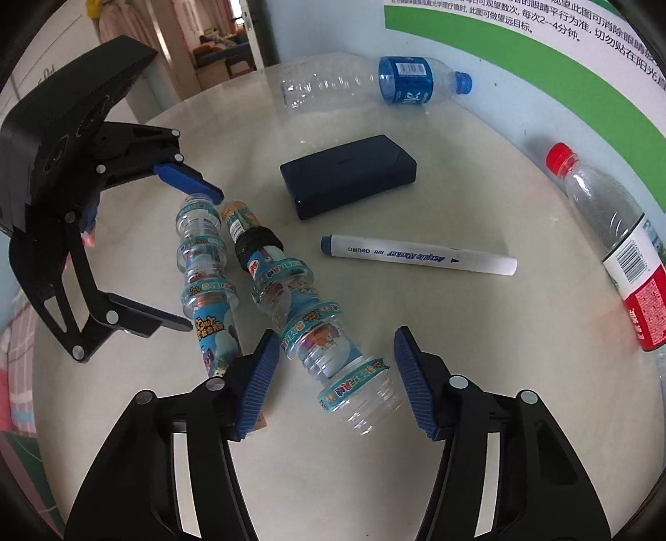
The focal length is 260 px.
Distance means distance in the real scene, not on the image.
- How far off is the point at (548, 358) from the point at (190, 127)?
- I get 490 millimetres.
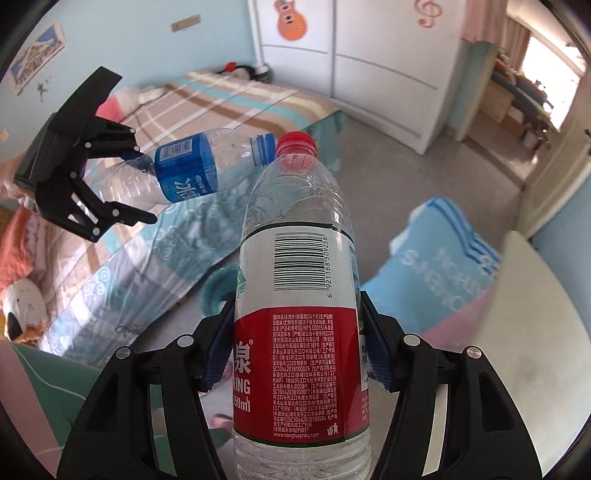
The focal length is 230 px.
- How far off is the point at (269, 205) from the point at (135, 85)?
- I get 1997 millimetres.
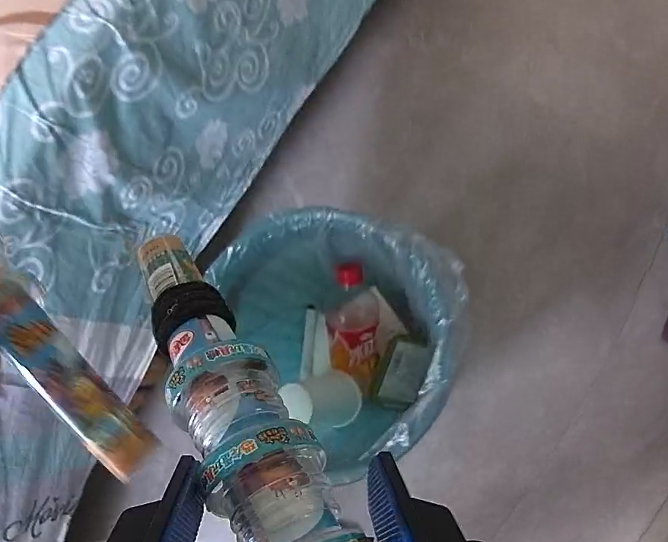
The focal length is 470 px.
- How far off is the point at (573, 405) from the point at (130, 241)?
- I get 592 millimetres.
